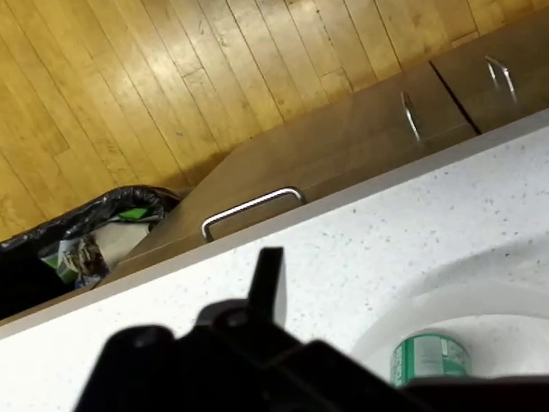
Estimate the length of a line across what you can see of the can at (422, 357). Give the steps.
Real size: about 5.3 cm
Edges: (391, 362), (467, 351)
Size in the image = sqrt((467 - 391)^2 + (362 - 351)^2) = 77 px
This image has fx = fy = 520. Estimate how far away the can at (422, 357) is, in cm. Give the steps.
Distance from the camera = focal length * real size / size in the image = 520 * 5.3 / 77 = 35.8 cm
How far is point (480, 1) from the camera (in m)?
1.075
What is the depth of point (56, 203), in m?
1.319
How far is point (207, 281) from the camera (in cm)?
37.3
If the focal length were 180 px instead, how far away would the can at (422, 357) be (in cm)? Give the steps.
Distance from the camera = focal length * real size / size in the image = 180 * 5.3 / 77 = 12.4 cm
